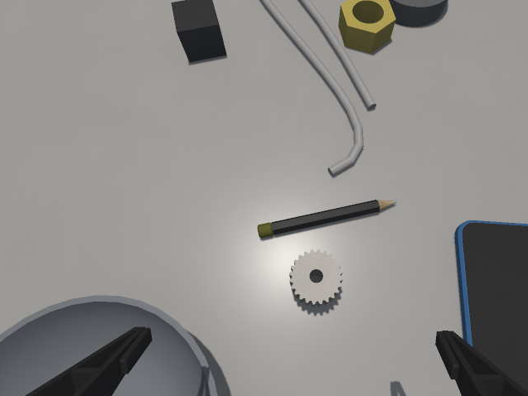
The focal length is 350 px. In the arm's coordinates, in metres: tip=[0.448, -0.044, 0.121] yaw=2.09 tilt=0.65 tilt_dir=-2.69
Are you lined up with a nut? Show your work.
Nut: pixel (365, 32)
Where the gripper would land if lowered straight down: (298, 334)
Error right in the image ≈ 0.044 m
Error up in the image ≈ 0.212 m
Image right, in the arm's axes = (cos(yaw), sin(yaw)) = (cos(2.09), sin(2.09)) = (-0.496, 0.868)
Image up, in the arm's axes = (-sin(yaw), cos(yaw)) = (-0.868, -0.496)
Move = error right × image right + error up × image up = 0.044 × (-0.496, 0.868) + 0.212 × (-0.868, -0.496) = (-0.206, -0.067) m
New position = tip + move = (0.448, -0.044) + (-0.206, -0.067) = (0.242, -0.111) m
Distance to move = √((-0.206)² + (-0.067)²) = 0.217 m
Lined up (within 0.02 m)? 0.217 ≥ 0.02, so no
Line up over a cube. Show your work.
Cube: pixel (198, 29)
Where the gripper would land if lowered straight down: (298, 334)
Error right in the image ≈ -0.077 m
Error up in the image ≈ 0.200 m
Image right, in the arm's axes = (cos(yaw), sin(yaw)) = (cos(2.09), sin(2.09)) = (-0.496, 0.868)
Image up, in the arm's axes = (-sin(yaw), cos(yaw)) = (-0.868, -0.496)
Move = error right × image right + error up × image up = -0.077 × (-0.496, 0.868) + 0.200 × (-0.868, -0.496) = (-0.135, -0.166) m
New position = tip + move = (0.448, -0.044) + (-0.135, -0.166) = (0.313, -0.210) m
Distance to move = √((-0.135)² + (-0.166)²) = 0.214 m
Lined up to begin with (within 0.02 m)? 0.214 ≥ 0.02, so no
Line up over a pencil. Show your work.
Pencil: pixel (322, 217)
Where the gripper would land if lowered straight down: (298, 334)
Error right in the image ≈ 0.013 m
Error up in the image ≈ 0.069 m
Image right, in the arm's axes = (cos(yaw), sin(yaw)) = (cos(2.09), sin(2.09)) = (-0.496, 0.868)
Image up, in the arm's axes = (-sin(yaw), cos(yaw)) = (-0.868, -0.496)
Move = error right × image right + error up × image up = 0.013 × (-0.496, 0.868) + 0.069 × (-0.868, -0.496) = (-0.066, -0.023) m
New position = tip + move = (0.448, -0.044) + (-0.066, -0.023) = (0.382, -0.067) m
Distance to move = √((-0.066)² + (-0.023)²) = 0.070 m
Lined up to begin with (within 0.02 m)? 0.070 ≥ 0.02, so no
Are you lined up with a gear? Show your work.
Gear: pixel (317, 268)
Where the gripper would land if lowered straight down: (298, 334)
Error right in the image ≈ 0.010 m
Error up in the image ≈ 0.033 m
Image right, in the arm's axes = (cos(yaw), sin(yaw)) = (cos(2.09), sin(2.09)) = (-0.496, 0.868)
Image up, in the arm's axes = (-sin(yaw), cos(yaw)) = (-0.868, -0.496)
Move = error right × image right + error up × image up = 0.010 × (-0.496, 0.868) + 0.033 × (-0.868, -0.496) = (-0.034, -0.008) m
New position = tip + move = (0.448, -0.044) + (-0.034, -0.008) = (0.414, -0.052) m
Distance to move = √((-0.034)² + (-0.008)²) = 0.035 m
Lined up (within 0.02 m)? 0.035 ≥ 0.02, so no
